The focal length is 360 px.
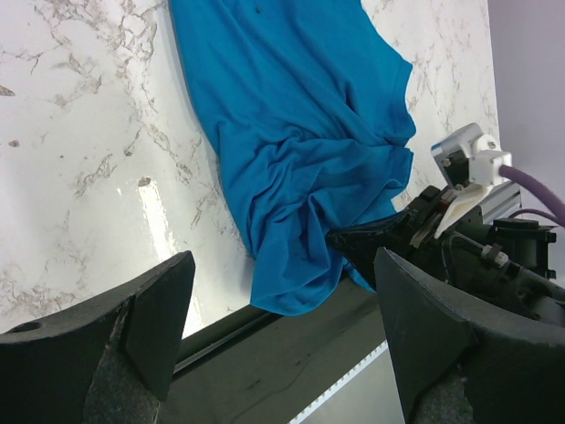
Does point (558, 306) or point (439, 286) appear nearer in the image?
point (439, 286)

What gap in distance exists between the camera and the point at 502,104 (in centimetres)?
73.1

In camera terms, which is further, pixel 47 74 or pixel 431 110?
pixel 431 110

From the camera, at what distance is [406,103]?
49.9 cm

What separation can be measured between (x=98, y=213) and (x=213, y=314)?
0.134m

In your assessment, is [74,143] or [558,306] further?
[74,143]

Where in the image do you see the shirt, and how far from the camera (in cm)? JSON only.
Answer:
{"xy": [299, 129], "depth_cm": 37.0}

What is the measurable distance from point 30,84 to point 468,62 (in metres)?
0.635

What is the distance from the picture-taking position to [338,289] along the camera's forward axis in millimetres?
425

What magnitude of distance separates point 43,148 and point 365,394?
0.449 meters

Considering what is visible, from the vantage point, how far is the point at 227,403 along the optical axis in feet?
1.105

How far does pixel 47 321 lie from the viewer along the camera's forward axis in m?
0.078

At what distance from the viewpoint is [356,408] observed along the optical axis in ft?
1.488

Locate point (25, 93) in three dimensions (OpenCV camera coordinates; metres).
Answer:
(-0.171, -0.079, 0.237)

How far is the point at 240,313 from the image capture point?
13.69 inches

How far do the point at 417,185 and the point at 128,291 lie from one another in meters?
0.493

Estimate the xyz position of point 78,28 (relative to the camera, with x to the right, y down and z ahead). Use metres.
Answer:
(-0.146, -0.131, 0.254)

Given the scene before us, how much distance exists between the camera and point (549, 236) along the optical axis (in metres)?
0.444
